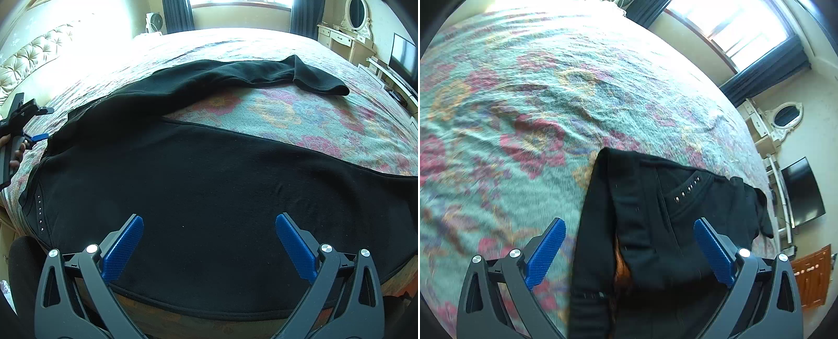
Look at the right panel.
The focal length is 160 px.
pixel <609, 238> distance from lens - 14.4 centimetres
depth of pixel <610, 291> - 11.8 centimetres
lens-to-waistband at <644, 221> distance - 16.2 centimetres
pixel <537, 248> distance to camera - 7.2 centimetres
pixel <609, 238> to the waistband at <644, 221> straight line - 4.1 centimetres
